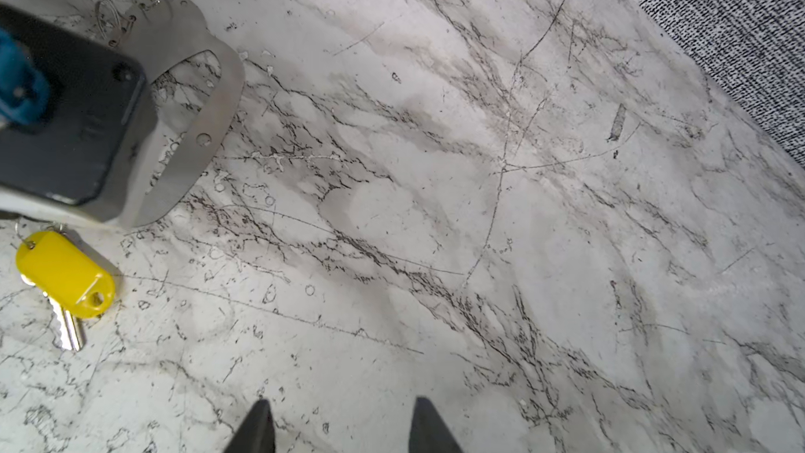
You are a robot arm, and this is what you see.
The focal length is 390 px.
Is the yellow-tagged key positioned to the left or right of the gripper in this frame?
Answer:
Left
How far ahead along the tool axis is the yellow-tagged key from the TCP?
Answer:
9.0cm
